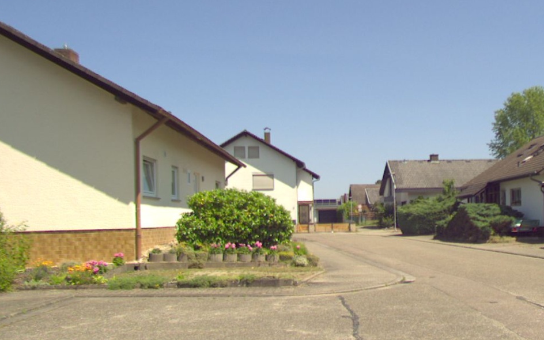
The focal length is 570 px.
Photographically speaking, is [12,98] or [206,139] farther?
[206,139]

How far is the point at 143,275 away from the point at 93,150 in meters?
3.69

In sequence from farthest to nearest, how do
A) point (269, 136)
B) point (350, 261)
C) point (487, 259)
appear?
point (269, 136) → point (350, 261) → point (487, 259)

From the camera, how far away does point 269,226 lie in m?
16.8

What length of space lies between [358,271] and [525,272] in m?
4.58

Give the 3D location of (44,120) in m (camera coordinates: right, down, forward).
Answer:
(-5.89, -1.21, 16.41)

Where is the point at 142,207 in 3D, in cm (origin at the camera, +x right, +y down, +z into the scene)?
(-352, 104, 1676)

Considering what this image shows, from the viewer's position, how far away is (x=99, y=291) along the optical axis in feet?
41.0

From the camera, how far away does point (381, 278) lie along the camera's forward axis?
13922mm

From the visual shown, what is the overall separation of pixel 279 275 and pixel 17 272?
5750mm

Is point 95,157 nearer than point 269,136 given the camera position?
Yes

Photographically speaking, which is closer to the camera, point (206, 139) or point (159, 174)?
point (159, 174)

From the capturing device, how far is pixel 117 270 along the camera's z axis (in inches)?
579

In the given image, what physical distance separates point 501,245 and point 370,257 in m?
7.81

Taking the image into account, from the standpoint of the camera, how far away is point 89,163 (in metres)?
16.2

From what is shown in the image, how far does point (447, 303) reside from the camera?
31.0 feet

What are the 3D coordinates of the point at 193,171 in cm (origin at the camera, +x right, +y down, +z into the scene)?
(-294, 9, 2318)

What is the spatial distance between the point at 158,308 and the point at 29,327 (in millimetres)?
2228

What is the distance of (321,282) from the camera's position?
13231 millimetres

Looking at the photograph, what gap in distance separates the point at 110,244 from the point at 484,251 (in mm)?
14913

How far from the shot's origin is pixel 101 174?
1614 centimetres

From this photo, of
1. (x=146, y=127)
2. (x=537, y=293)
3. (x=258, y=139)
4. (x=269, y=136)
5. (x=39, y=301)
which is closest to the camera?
(x=537, y=293)

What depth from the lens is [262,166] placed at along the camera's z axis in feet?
181
